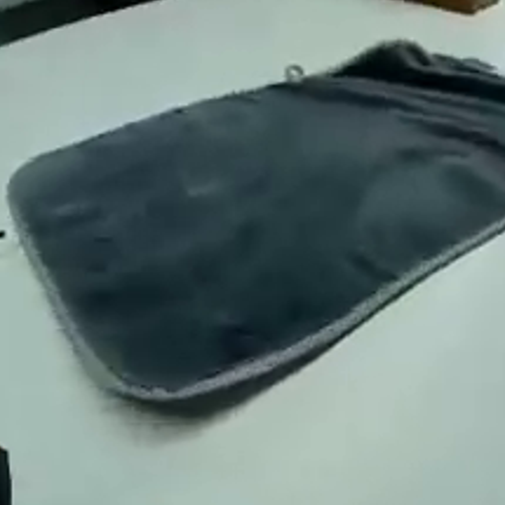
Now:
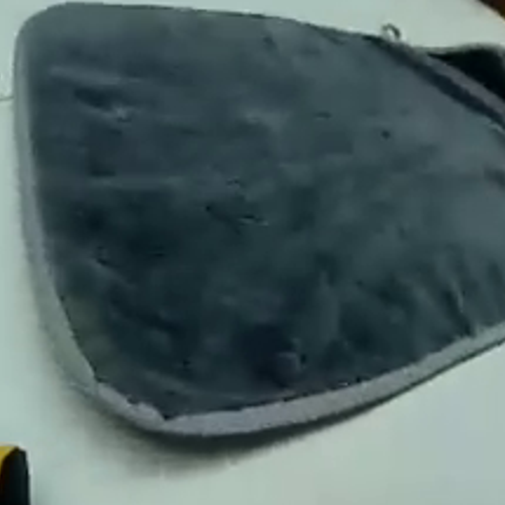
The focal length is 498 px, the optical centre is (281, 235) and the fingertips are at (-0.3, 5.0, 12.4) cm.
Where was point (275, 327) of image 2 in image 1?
[237, 322]
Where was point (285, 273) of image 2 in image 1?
[243, 287]
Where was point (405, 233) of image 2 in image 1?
[328, 228]
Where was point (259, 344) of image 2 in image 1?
[228, 335]
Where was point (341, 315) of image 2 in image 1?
[283, 302]
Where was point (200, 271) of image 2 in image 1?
[184, 306]
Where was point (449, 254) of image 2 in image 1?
[367, 231]
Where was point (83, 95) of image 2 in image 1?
[69, 222]
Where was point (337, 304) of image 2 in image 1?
[279, 295]
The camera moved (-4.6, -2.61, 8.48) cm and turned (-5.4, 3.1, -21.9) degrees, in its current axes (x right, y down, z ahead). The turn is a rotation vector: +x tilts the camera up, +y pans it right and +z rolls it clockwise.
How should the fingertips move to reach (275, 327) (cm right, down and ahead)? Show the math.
Match in image 1: (237, 322)
Lens distortion: small
Without the rotation = (237, 322) rotated by (5.4, -3.1, 21.9) degrees = (190, 248)
Disparity in x = 190 - 275 = -85 px
Pixels from centre = 190 - 281 = -91 px
Depth = (focal length * move right - pixels from centre * move ahead) / disparity = (498 * (-4.6) - (-91) * 8.48) / (-85) = (-2290.8 - (-771.68)) / (-85) = -1519.12 / (-85) = 17.9 cm
Right of the camera = (x - centre x) * depth / focal length = (275 - 281) * 17.9 / 498 = -0.2 cm
Down from the camera = (y - centre y) * depth / focal length = (327 - 235) * 17.9 / 498 = 3.3 cm
From the fingertips = (right, down, depth) - fingertips = (-0.2, 3.3, 17.9) - (-0.3, 5.0, 12.4) = (0.1, -1.7, 5.5) cm
Would the fingertips close on that exact spot? no
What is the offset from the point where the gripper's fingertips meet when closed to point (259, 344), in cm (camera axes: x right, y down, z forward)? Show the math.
Match in image 1: (228, 335)
Lens distortion: small
Without the rotation = (228, 335) rotated by (5.4, -3.1, 21.9) degrees = (177, 257)
Disparity in y = 257 - 344 = -87 px
Pixels from centre = 257 - 235 = 22 px
Depth = (focal length * move down - pixels from centre * move ahead) / disparity = (498 * (-2.61) - 22 * 8.48) / (-87) = (-1299.78 - 186.56) / (-87) = -1486.34 / (-87) = 17.1 cm
Right of the camera = (x - centre x) * depth / focal length = (259 - 281) * 17.1 / 498 = -0.8 cm
Down from the camera = (y - centre y) * depth / focal length = (344 - 235) * 17.1 / 498 = 3.7 cm
From the fingertips = (right, down, depth) - fingertips = (-0.8, 3.7, 17.1) - (-0.3, 5.0, 12.4) = (-0.5, -1.3, 4.7) cm
Would the fingertips close on that exact spot? no
